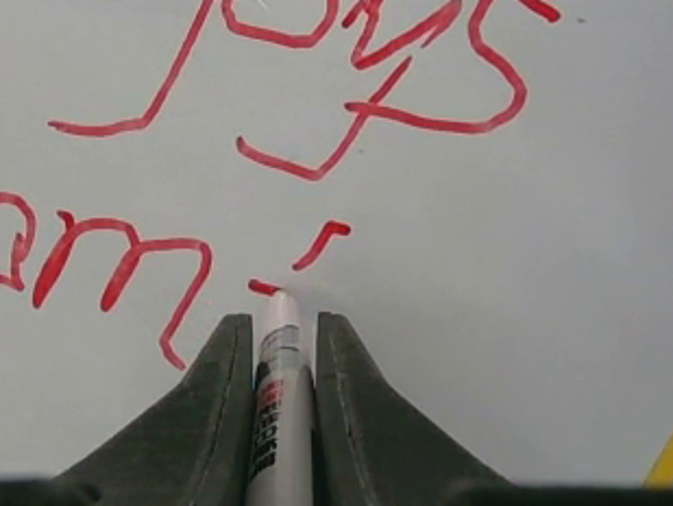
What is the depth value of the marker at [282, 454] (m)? 0.102
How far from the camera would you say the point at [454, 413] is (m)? 0.194
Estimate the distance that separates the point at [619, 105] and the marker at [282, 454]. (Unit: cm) 10.7
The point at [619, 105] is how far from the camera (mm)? 171
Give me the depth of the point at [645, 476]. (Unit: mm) 192
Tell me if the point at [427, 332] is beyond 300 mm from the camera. No.
